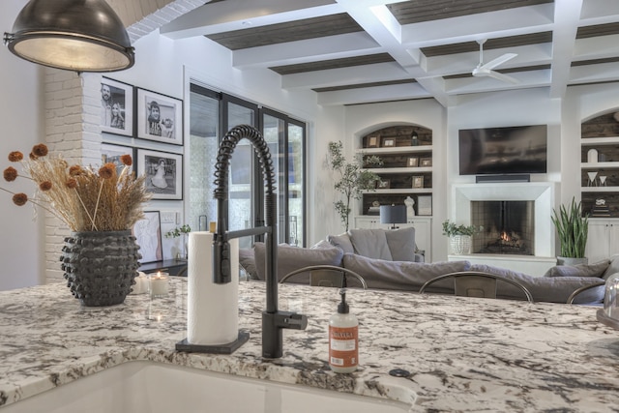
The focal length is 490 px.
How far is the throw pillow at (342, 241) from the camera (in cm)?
513.7
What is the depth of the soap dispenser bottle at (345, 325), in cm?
89.7
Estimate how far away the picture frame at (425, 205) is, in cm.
818.8
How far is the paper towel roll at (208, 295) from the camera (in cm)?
106.1
